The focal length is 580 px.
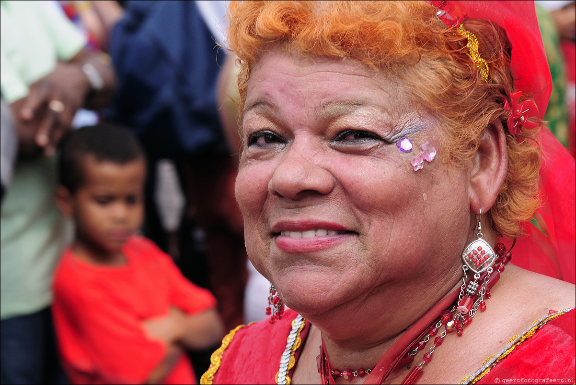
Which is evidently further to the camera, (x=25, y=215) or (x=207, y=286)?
(x=207, y=286)

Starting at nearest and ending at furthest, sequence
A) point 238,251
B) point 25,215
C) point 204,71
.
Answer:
1. point 25,215
2. point 204,71
3. point 238,251

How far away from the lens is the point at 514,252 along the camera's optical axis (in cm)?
190

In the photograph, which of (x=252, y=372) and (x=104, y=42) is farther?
(x=104, y=42)

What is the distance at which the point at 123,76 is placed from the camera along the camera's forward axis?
337cm

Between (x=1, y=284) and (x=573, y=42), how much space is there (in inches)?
117

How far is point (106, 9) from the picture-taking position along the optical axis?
360cm

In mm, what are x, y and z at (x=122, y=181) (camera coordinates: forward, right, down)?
(3148, -894, -58)

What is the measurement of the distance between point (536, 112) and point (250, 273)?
7.65 ft

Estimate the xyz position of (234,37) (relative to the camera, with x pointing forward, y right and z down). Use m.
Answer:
(1.87, -0.17, -0.50)

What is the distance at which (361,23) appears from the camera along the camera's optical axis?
5.14ft

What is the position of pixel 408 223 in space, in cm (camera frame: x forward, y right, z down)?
(153, 32, 8)

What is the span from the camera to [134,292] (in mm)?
2900

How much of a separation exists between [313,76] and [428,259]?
0.59 metres

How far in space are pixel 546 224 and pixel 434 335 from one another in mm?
558

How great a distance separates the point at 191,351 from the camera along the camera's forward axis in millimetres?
2854

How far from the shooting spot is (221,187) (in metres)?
4.09

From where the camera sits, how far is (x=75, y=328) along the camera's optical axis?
2744 millimetres

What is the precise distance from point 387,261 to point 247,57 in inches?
30.3

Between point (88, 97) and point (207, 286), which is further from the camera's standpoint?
point (207, 286)

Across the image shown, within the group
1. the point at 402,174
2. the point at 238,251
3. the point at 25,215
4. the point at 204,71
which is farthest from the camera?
the point at 238,251

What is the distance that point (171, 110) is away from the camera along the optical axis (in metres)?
3.50

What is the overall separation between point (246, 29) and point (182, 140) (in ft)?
6.41
